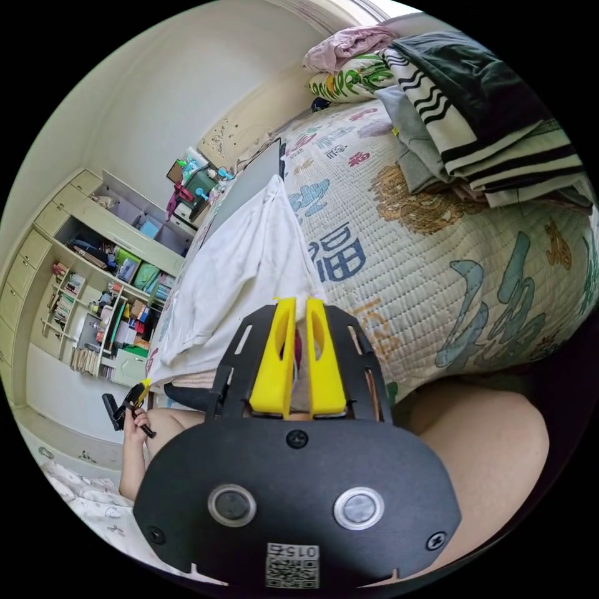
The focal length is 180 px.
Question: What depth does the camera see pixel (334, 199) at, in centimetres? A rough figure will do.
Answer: 49 cm

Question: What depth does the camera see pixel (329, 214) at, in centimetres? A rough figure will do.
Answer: 47 cm

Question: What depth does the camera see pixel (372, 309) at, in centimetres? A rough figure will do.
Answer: 30 cm

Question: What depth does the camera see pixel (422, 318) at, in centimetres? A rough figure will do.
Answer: 25 cm

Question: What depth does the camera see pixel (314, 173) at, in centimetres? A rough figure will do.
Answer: 65 cm

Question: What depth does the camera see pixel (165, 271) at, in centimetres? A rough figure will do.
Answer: 423 cm

